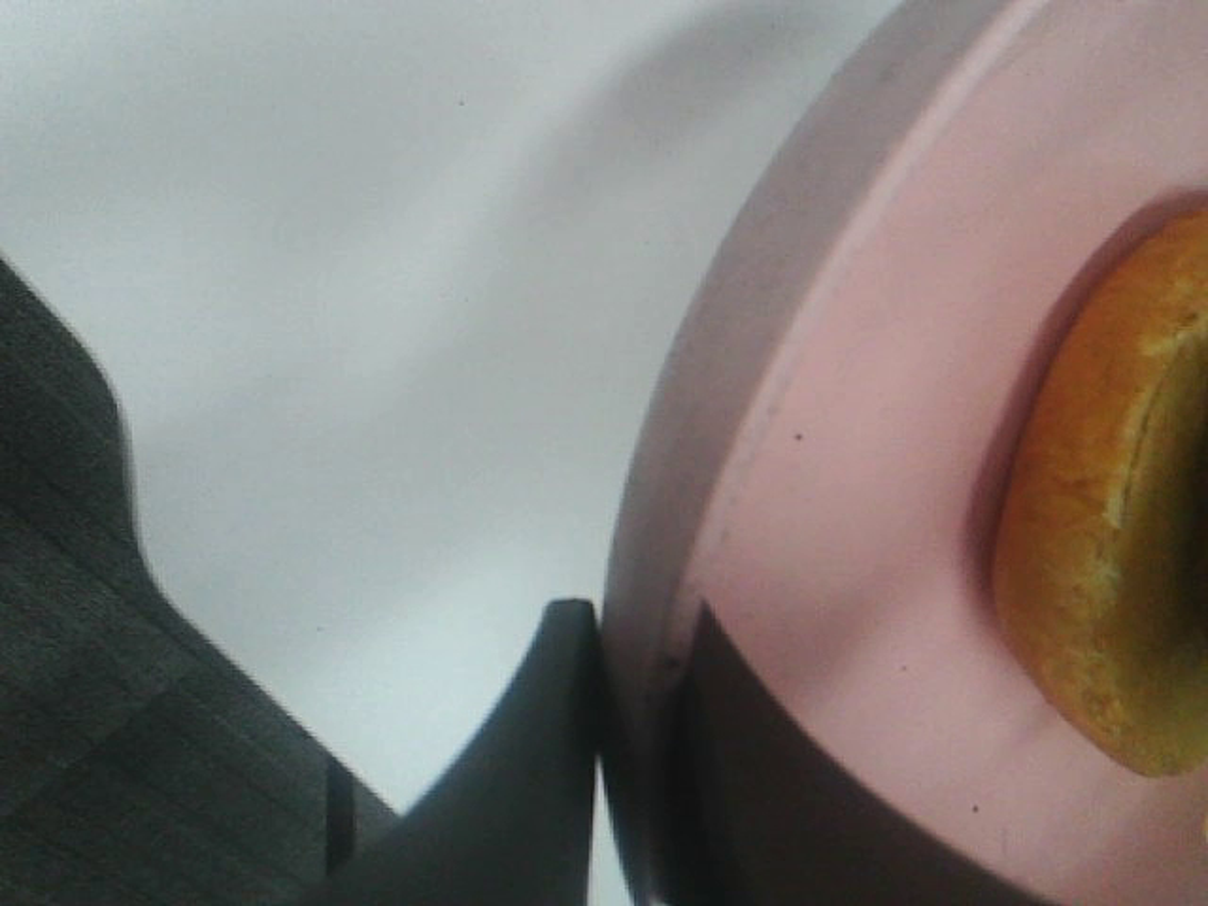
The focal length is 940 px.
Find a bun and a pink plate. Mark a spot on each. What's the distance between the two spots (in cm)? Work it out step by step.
Bun: at (1101, 552), depth ~ 14.1 cm
Pink plate: at (903, 268), depth ~ 12.3 cm
Difference in the image plane ~ 5.2 cm
Depth difference = 14.1 - 12.3 = 1.8 cm
Distance = sqrt(difference in the image plane**2 + depth difference**2) = sqrt(5.2**2 + 1.8**2) = 5.5 cm
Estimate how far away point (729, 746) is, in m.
0.08
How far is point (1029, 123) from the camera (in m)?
0.12
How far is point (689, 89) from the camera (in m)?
0.22
